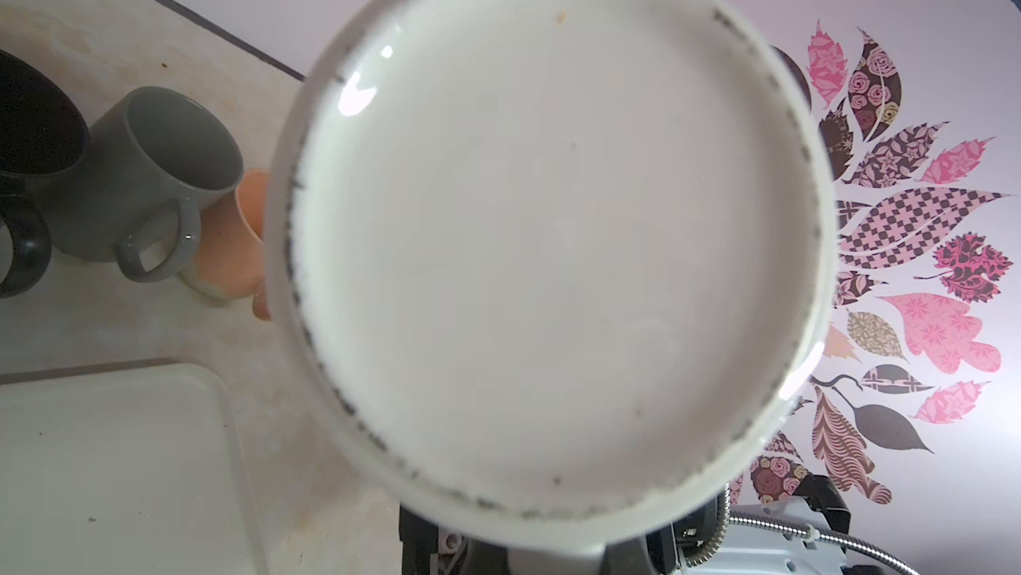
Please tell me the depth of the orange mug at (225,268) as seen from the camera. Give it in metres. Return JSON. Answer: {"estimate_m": 0.376}
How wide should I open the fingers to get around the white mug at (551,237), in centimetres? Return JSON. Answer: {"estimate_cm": 7.4}
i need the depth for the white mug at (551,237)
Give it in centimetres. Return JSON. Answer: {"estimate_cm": 5.9}
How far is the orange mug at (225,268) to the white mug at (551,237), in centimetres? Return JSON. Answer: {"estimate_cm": 42.0}
